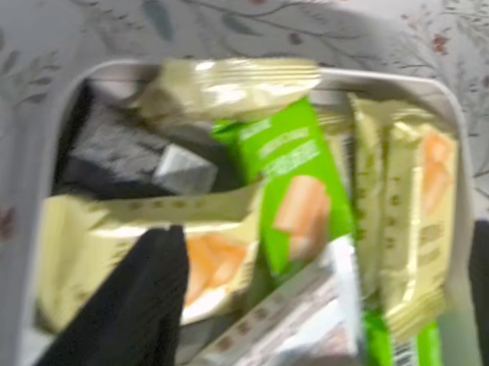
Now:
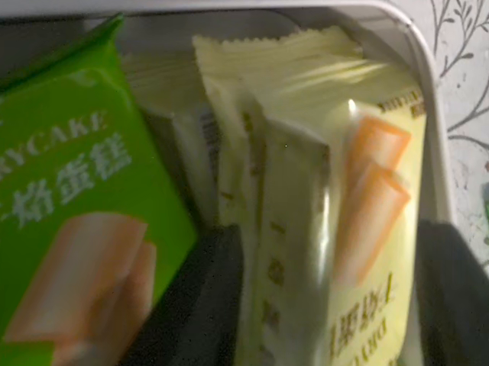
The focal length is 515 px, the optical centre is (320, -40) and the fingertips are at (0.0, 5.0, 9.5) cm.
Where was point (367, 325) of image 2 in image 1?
[433, 241]
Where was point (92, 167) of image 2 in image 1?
[303, 153]
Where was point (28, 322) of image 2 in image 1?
[280, 221]
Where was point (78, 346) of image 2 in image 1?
[300, 238]
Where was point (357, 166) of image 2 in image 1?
[429, 157]
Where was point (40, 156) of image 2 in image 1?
[285, 144]
